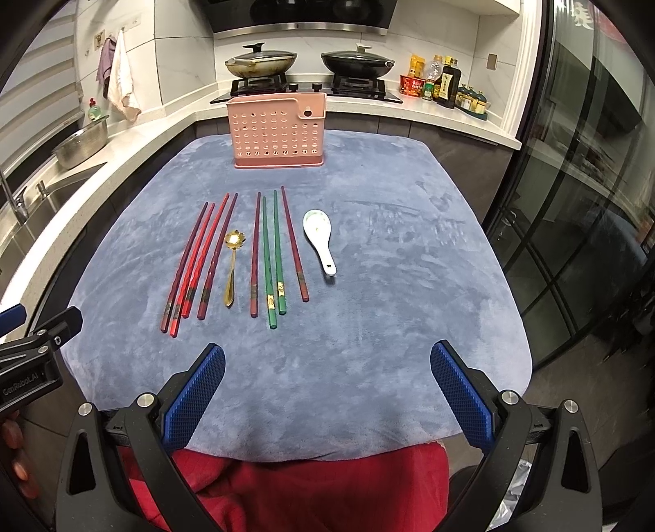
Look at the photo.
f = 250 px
From the lens, the surface at <188, 232> is about 35 cm away.
Straight-line distance, the surface at <398, 352> to the surface at <188, 232>: 34 cm.
The depth of the surface at <398, 352> is 24 cm.
For the surface at <260, 307> versus the surface at <377, 226>, closer to the camera is the surface at <260, 307>.
Straight-line distance, the surface at <260, 307> to the surface at <377, 226>: 21 cm.
